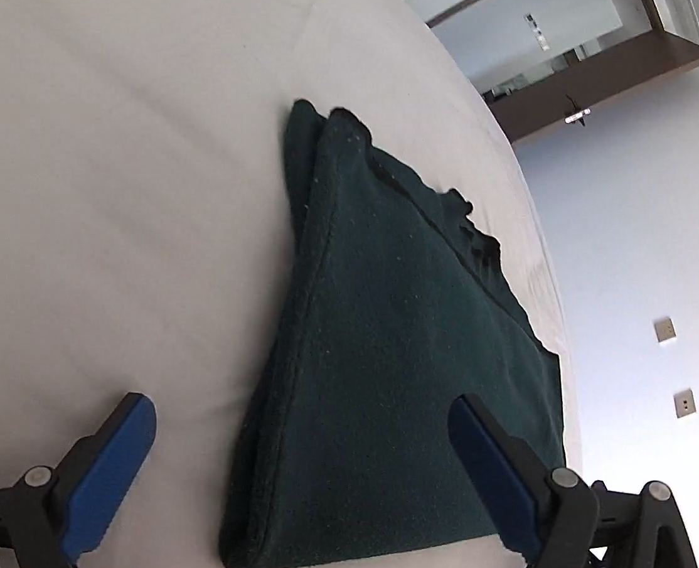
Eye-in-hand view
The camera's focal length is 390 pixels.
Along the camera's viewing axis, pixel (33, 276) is 0.080 meters out.
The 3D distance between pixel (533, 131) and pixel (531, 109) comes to 0.210 meters.
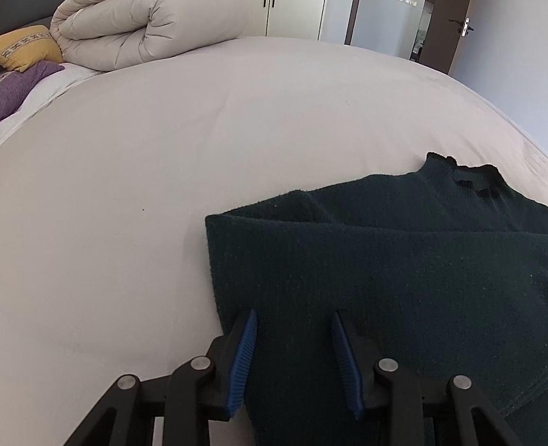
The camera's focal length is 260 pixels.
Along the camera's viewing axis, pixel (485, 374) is 0.081 meters out.
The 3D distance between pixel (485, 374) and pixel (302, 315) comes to 0.105 meters.
